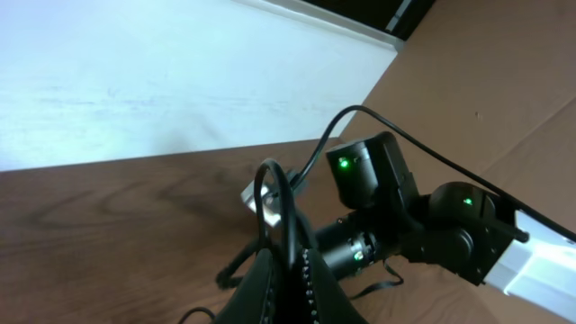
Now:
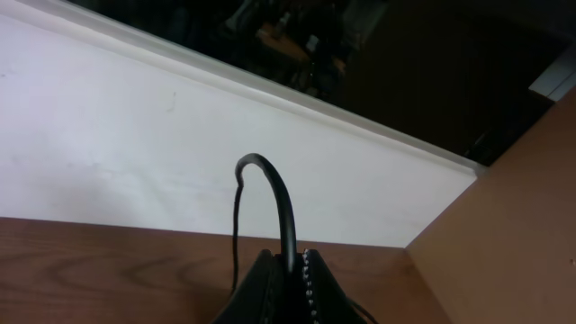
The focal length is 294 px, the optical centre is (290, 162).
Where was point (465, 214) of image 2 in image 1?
[389, 91]
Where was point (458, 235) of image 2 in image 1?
[384, 113]
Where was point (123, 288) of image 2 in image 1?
[32, 237]
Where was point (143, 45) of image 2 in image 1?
out of view
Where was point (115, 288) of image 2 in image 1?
[20, 239]
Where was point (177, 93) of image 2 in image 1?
out of view
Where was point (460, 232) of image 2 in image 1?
[386, 110]
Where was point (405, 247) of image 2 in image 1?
[339, 135]
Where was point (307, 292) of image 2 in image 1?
on the gripper
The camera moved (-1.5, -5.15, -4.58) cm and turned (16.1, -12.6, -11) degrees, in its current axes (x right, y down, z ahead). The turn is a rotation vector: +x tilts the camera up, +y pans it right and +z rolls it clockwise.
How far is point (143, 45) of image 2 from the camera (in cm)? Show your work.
Same point in image 1: out of view, so can't triangulate
Depth ≈ 39.6 cm
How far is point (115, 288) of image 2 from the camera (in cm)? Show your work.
Same point in image 1: (20, 239)
Lens distortion: small
With the camera's turn undone = (20, 239) rotated by (-16.1, 12.6, 11) degrees = (88, 269)
Parallax in x = 88 − 115 = -27 px
Pixels from centre = 88 − 290 = -202 px
Depth = (focal length × move right − pixels from centre × move ahead) / parallax = (294 × (-1.5) − (-202) × (-4.58)) / (-27) = (-441 − 925.16) / (-27) = -1366.16 / (-27) = 50.6 cm
